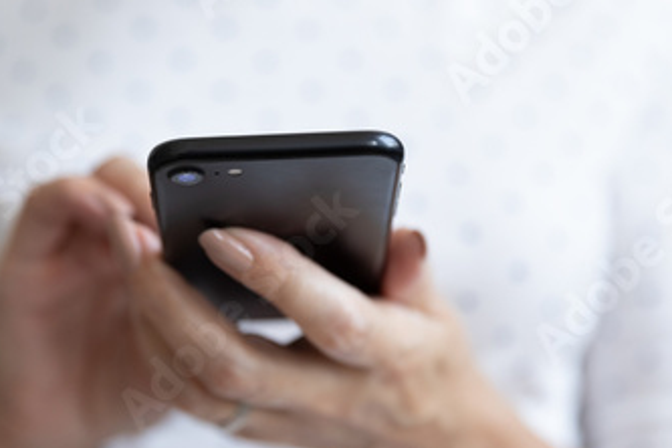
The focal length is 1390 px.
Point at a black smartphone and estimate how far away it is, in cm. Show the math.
Position in the image: (279, 204)
Edge pixels: (156, 210), (398, 196)
Apparent span = √((398 - 156)² + (210 - 196)²) = 242 px
True span ≈ 6.7 cm
Depth = focal length × true span / apparent span = 1390 × 6.7 / 242 = 38.5 cm
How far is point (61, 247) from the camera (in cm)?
47.4
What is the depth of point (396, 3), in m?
0.510
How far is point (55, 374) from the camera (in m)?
0.487
